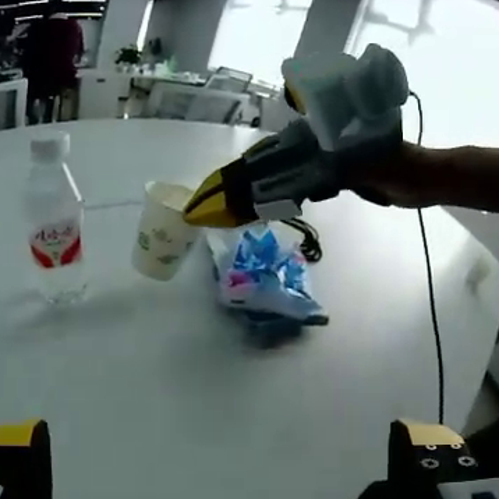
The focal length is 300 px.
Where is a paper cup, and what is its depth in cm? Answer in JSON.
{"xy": [165, 239], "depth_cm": 27.8}
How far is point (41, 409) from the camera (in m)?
0.208
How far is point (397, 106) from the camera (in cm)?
13.3
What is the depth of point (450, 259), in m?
0.602
